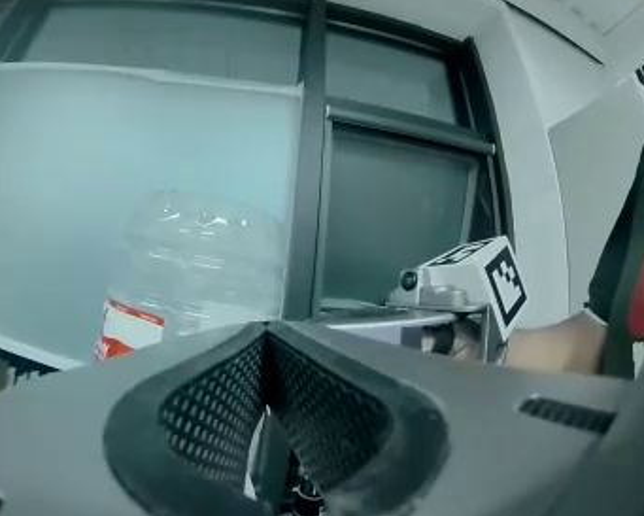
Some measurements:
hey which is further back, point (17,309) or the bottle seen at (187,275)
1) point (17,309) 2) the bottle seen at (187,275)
1
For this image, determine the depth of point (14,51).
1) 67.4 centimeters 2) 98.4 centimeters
1
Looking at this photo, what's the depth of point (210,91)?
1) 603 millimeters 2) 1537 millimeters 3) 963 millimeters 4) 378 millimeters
3
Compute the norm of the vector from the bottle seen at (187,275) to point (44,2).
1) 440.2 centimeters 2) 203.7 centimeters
2
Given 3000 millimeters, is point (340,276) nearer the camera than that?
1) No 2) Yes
2
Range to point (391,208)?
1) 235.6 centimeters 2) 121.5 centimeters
2
